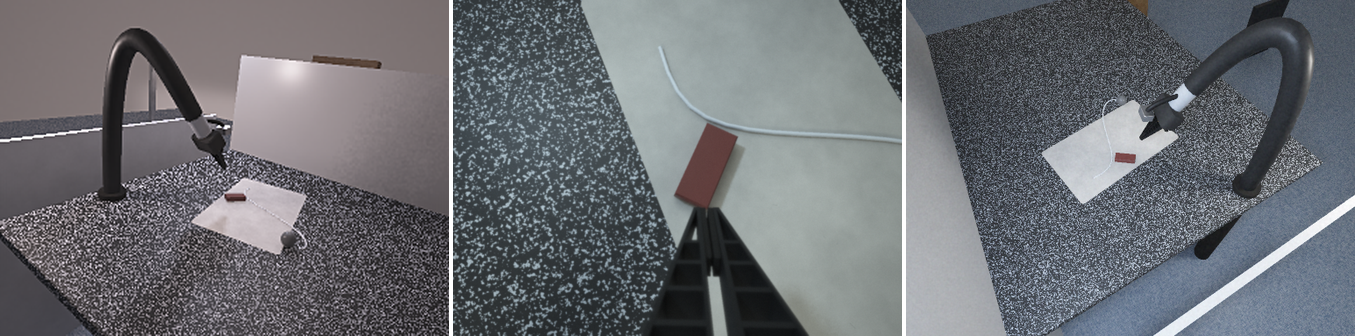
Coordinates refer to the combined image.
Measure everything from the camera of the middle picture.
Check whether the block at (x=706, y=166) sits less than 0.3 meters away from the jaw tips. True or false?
true
